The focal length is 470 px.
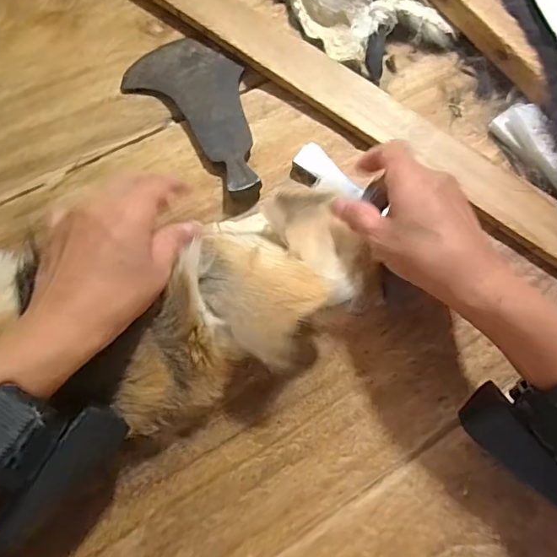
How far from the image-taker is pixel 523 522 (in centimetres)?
30.0

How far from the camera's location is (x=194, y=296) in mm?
298

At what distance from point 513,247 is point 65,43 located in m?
0.423

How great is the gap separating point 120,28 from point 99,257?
0.908 ft

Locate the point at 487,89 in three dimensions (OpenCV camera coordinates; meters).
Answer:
(0.184, -0.167, 0.387)

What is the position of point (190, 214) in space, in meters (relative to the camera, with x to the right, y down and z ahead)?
(-0.066, -0.050, 0.361)

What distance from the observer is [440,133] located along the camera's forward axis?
369 mm

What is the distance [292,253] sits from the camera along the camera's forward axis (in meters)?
0.328

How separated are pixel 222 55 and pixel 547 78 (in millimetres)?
273

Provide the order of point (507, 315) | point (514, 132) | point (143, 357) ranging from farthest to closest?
1. point (514, 132)
2. point (143, 357)
3. point (507, 315)

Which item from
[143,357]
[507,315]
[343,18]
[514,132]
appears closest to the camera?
[507,315]

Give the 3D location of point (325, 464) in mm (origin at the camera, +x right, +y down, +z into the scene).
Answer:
(31, 119, 316)

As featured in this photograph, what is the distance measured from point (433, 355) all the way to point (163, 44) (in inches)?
13.82

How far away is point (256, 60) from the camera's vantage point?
15.29 inches

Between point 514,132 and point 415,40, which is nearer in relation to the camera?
point 514,132

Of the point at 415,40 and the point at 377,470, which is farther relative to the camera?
the point at 415,40

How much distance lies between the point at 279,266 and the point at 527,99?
255 millimetres

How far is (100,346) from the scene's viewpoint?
0.843 feet

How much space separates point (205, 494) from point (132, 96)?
1.029 feet

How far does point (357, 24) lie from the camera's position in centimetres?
39.4

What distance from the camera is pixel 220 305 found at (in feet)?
0.988

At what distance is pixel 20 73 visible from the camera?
41.0 cm
